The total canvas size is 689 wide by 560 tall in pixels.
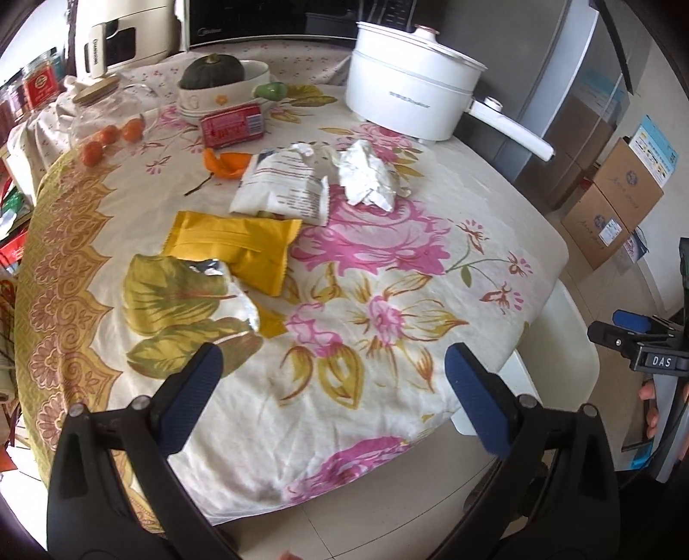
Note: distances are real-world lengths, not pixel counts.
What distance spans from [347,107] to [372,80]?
110 millimetres

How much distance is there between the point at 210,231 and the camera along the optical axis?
207mm

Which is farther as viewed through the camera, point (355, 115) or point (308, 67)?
point (308, 67)

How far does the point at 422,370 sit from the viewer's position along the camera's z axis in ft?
0.621

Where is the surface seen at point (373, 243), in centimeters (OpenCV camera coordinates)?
(3.9, -2.7, 25.0)

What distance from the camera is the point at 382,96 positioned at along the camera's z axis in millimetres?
338

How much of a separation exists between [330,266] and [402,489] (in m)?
0.459

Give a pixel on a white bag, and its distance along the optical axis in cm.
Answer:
[284,185], 24.3 cm

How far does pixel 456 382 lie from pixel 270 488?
142 millimetres

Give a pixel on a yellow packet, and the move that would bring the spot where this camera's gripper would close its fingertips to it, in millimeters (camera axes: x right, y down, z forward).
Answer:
(241, 241), offset (-74, -59, 76)

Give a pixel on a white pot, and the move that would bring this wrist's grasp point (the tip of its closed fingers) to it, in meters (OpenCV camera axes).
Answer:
(409, 95), offset (0.114, -0.296, 0.189)

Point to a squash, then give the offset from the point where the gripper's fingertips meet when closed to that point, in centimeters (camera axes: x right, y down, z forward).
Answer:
[215, 71], offset (-16.6, -31.8, 13.9)

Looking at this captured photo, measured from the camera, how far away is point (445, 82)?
29.1 centimetres

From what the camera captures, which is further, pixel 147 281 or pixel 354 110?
pixel 354 110

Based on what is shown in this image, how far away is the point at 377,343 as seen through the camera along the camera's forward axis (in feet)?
0.659

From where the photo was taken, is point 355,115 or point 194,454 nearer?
point 194,454

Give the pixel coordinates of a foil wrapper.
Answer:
(239, 297)

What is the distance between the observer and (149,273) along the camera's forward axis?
197 millimetres

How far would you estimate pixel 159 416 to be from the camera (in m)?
0.058

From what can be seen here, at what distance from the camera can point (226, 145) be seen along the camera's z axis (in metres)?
0.303

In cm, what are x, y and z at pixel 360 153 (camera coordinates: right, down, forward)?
(2.8, -12.2, 25.4)

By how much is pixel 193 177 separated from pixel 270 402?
260 millimetres
